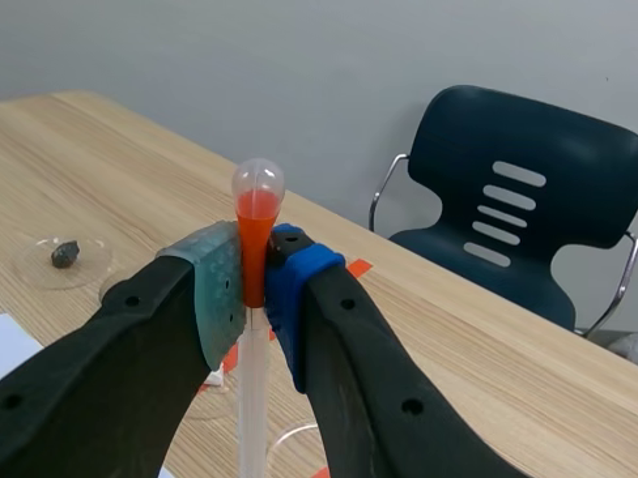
<question>From this vantage point, how far off is the surface at (208, 171)?</question>
<answer>about 0.724 meters</answer>
<question>How far is the surface at (574, 264) from the surface at (18, 223)?</question>
<answer>about 1.227 meters</answer>
<question>i need the depth for the surface at (551, 261)</question>
<answer>about 1.173 meters</answer>
<question>The surface at (18, 223) is how far from the camera?</question>
<answer>about 0.551 meters</answer>
<question>Is it the case that the surface at (632, 315) lies farther from the camera than the surface at (574, 264)? (yes/no)</question>
<answer>yes</answer>
<question>I'd like the distance from the camera to the surface at (226, 76).</question>
<answer>about 1.141 meters</answer>
<question>From the camera, how far is the surface at (199, 137)?</question>
<answer>about 1.236 meters</answer>
